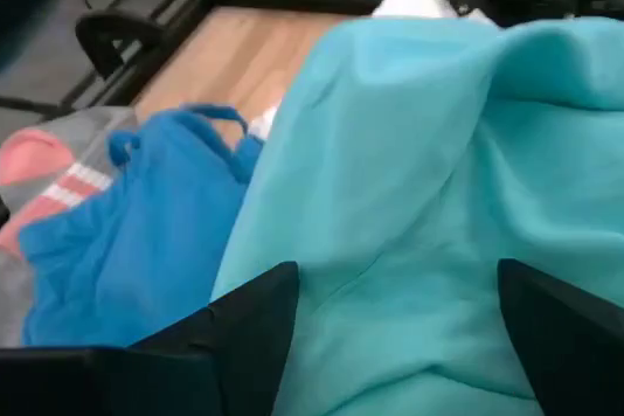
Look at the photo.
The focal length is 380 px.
(1) Say whether the arm needs to shift left or right to align with the cloth seen at (478,144).
Solution: right
(2) How much up-down offset separates the cloth seen at (478,144) from the TCP's approach line in the tool frame?
Solution: up by 3.4 centimeters
(3) How far must the end effector move forward until its tips are level with the cloth seen at (478,144)?
Solution: 2.7 centimeters
